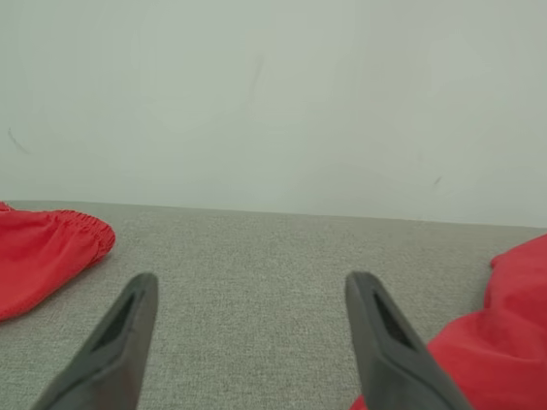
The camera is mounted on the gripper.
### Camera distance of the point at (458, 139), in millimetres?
I'd say 644 mm.

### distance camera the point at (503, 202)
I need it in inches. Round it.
Roughly 27 in.

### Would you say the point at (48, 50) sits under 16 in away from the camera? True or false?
False.

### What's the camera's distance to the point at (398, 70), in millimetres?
It's roughly 607 mm from the lens.

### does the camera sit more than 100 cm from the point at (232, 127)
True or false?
False.

